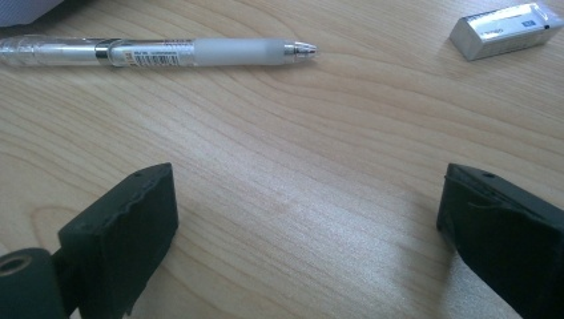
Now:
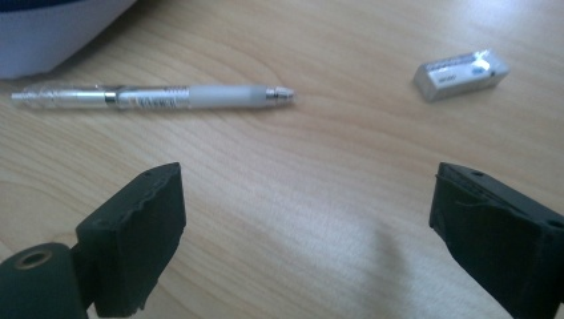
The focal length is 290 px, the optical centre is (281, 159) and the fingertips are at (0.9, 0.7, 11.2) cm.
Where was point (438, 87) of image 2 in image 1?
[482, 41]
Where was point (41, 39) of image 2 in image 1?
out of view
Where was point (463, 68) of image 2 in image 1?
[512, 20]
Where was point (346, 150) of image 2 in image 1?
[377, 113]
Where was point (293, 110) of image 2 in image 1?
[314, 69]
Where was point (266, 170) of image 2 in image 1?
[286, 135]
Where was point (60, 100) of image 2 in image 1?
[43, 55]
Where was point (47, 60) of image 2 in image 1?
[26, 12]
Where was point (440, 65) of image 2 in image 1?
[485, 17]
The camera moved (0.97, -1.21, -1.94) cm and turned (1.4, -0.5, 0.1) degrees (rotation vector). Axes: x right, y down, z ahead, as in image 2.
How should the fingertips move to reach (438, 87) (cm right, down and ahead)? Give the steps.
Same point in image 1: (482, 41)
Lens distortion: small
Without the rotation = (482, 41) rotated by (-1.4, 0.5, -0.1) degrees = (484, 48)
Parallax in x = 484 - 438 = 46 px
Pixels from centre = 484 - 281 = 203 px
Depth = (focal length * move right - pixels from centre * move ahead) / parallax = (290 * 0.97 - 203 * (-1.94)) / 46 = (281.3 - (-393.82)) / 46 = 675.12 / 46 = 14.7 cm
Right of the camera = (x - centre x) * depth / focal length = (438 - 281) * 14.7 / 290 = 8.0 cm
Down from the camera = (y - centre y) * depth / focal length = (87 - 159) * 14.7 / 290 = -3.6 cm
From the fingertips = (right, down, depth) - fingertips = (8.0, -3.6, 14.7) - (0.9, 0.7, 11.2) = (7.1, -4.3, 3.5) cm
Between the fingers? no
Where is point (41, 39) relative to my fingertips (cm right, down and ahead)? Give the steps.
Same point in image 1: out of view, so can't triangulate
Estimated depth: about 14.3 cm
Right of the camera = (x - centre x) * depth / focal length = (41 - 281) * 14.3 / 290 = -11.8 cm
Down from the camera = (y - centre y) * depth / focal length = (39 - 159) * 14.3 / 290 = -5.9 cm
From the fingertips = (right, down, depth) - fingertips = (-11.8, -5.9, 14.3) - (0.9, 0.7, 11.2) = (-12.7, -6.6, 3.1) cm
Between the fingers? no
